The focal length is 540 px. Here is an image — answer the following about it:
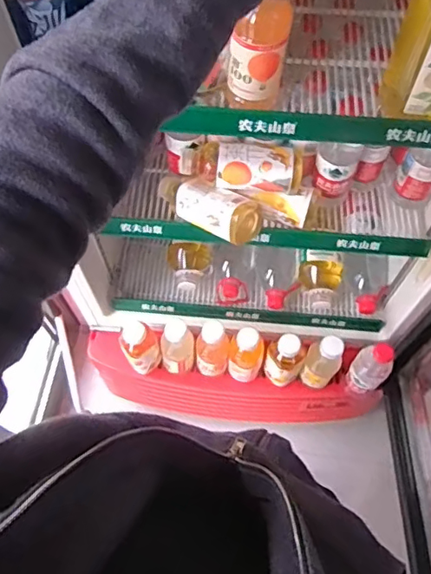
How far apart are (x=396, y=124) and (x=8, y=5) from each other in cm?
44.6

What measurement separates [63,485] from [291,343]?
0.787 meters

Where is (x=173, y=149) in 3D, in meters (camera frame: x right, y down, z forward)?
(-0.066, -0.220, 0.825)

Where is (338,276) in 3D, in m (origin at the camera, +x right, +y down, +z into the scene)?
(0.249, -0.027, 1.096)

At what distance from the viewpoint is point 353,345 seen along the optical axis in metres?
1.083

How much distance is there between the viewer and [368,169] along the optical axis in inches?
33.07

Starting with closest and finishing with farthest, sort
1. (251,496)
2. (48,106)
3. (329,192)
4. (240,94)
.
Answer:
(48,106), (251,496), (240,94), (329,192)

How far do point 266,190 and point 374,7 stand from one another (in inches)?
12.07

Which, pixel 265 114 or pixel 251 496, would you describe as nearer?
pixel 251 496

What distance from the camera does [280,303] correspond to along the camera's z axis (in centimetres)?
111.2

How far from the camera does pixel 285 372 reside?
1073 mm

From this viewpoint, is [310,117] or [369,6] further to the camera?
[369,6]

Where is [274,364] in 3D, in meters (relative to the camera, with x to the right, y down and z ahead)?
(0.114, 0.144, 1.075)

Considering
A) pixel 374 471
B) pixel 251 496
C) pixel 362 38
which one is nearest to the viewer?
pixel 251 496

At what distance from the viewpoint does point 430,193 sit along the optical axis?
0.870 meters

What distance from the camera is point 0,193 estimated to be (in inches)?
9.51

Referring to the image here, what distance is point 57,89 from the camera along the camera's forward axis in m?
0.253

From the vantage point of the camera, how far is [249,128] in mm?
615

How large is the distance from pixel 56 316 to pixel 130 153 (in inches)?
39.66

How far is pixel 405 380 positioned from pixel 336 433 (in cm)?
35.8

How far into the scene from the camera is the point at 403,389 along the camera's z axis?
1077 mm

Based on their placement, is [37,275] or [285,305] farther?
[285,305]

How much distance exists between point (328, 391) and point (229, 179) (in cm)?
59.6
